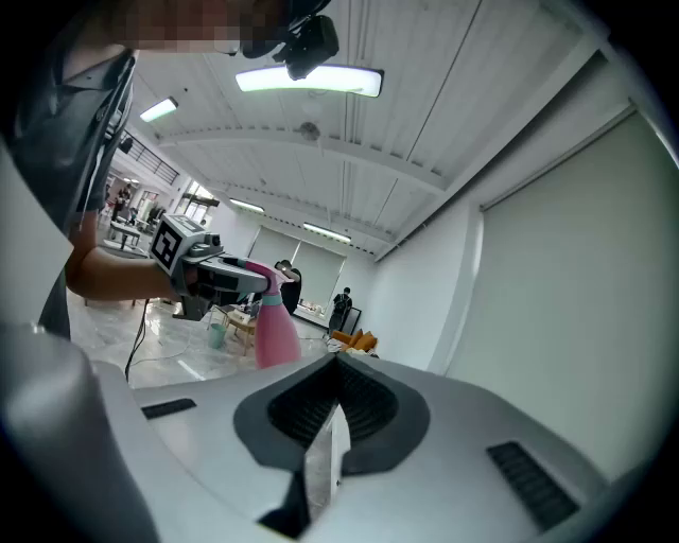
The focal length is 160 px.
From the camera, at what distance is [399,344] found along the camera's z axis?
167.9 centimetres

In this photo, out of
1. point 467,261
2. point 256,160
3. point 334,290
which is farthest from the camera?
point 334,290

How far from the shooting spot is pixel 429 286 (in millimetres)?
1561

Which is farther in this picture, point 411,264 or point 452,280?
point 411,264

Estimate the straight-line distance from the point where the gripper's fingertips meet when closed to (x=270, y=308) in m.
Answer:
0.152

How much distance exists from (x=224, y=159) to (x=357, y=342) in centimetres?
426.2

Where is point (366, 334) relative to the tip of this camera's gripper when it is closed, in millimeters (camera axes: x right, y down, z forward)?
(456, 1027, 2466)

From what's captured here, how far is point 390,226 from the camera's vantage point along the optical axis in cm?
297.2

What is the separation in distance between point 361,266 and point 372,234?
4.384 feet

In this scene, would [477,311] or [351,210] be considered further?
[351,210]

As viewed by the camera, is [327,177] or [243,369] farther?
[327,177]

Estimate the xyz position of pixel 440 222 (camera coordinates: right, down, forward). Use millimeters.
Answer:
(1253, -602, 1758)

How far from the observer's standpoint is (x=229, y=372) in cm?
137.0

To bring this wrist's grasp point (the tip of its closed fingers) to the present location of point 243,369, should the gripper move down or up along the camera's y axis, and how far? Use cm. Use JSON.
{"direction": "down", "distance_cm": 111.0}

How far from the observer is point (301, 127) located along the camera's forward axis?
1.120 meters

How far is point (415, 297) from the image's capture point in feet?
5.853

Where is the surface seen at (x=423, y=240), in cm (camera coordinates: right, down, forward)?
(121.5, -44.0, 214.6)

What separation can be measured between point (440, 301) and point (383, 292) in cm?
202.5

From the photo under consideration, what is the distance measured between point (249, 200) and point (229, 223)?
1.733 meters

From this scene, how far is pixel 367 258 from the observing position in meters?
4.428

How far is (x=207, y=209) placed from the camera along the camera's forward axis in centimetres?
448.5

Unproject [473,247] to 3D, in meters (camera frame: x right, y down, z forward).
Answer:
(1.176, -0.202, 1.164)

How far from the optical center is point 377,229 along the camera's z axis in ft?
10.689

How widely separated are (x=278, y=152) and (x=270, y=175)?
0.810 meters

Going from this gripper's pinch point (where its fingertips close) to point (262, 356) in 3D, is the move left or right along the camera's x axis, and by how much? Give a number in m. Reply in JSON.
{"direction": "left", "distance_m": 0.116}

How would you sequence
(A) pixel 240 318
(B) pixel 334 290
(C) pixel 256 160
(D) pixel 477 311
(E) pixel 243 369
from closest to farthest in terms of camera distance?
(D) pixel 477 311
(E) pixel 243 369
(A) pixel 240 318
(C) pixel 256 160
(B) pixel 334 290

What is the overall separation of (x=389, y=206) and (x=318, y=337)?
3317 millimetres
